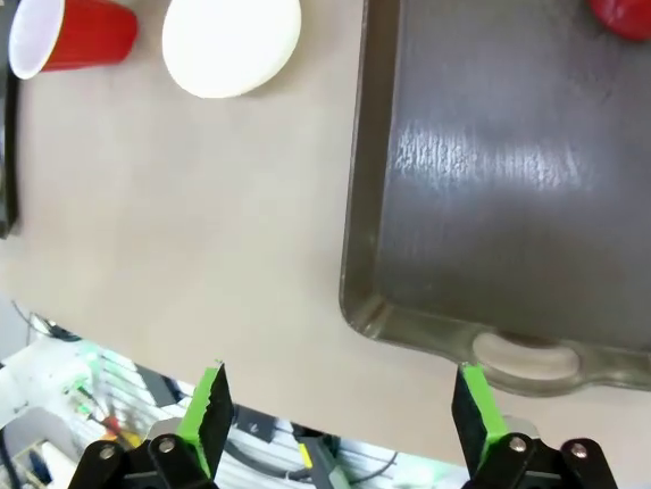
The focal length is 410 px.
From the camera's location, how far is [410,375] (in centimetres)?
32.1

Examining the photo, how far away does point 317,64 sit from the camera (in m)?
0.291

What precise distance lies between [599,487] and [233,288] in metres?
0.331

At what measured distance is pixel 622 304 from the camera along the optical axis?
243 millimetres

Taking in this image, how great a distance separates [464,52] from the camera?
248mm

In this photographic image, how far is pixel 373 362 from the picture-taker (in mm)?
331

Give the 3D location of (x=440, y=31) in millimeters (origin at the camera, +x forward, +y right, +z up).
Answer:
(250, 77, 147)

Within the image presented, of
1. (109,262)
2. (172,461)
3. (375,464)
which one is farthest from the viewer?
(375,464)

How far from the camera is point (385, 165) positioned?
0.288 meters

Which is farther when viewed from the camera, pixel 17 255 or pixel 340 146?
pixel 17 255

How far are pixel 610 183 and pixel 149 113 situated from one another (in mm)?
390

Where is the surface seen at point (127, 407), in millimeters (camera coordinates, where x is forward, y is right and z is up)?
(714, -397, -321)

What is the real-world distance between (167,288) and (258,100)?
0.679 ft

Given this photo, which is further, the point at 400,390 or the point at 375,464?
the point at 375,464

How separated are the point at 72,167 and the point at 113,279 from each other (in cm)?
14.1

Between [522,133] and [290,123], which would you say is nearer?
[522,133]

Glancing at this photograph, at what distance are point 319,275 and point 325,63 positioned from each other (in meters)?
0.165

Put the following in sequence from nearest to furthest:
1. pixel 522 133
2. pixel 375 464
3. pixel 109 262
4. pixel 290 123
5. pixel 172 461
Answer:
pixel 172 461 → pixel 522 133 → pixel 290 123 → pixel 109 262 → pixel 375 464

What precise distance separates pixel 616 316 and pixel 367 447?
1.320ft

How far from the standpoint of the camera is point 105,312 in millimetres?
446

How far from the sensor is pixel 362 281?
0.997 ft

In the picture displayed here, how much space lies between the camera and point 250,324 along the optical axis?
0.366 meters

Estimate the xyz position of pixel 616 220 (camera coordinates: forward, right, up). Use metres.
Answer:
(0.234, 0.199, 0.019)
